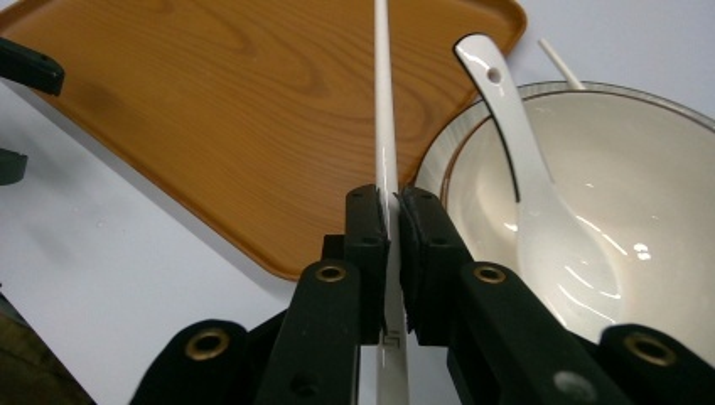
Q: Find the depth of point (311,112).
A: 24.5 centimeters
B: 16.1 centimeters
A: A
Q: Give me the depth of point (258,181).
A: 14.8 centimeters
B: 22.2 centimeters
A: B
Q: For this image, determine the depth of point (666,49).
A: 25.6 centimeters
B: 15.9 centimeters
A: A
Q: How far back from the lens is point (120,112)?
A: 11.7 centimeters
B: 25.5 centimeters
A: B
